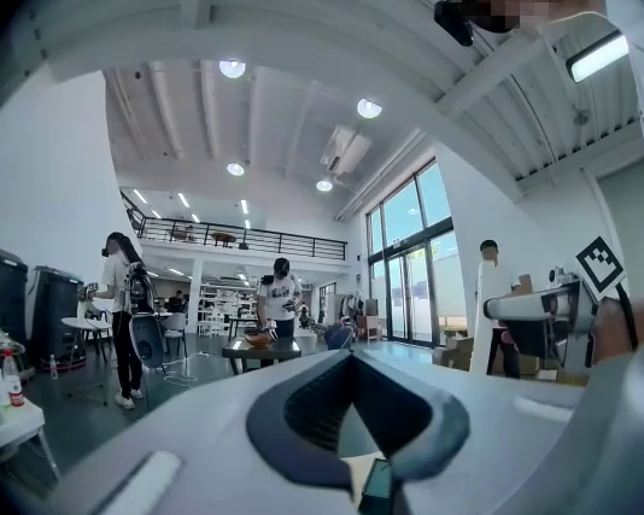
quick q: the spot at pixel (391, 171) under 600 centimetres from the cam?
yes
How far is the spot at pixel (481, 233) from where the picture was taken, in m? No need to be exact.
2.25
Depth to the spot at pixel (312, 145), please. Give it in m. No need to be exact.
5.27
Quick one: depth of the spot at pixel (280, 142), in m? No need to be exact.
5.36
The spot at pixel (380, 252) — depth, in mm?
5353
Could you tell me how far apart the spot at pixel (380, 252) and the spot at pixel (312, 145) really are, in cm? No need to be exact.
400
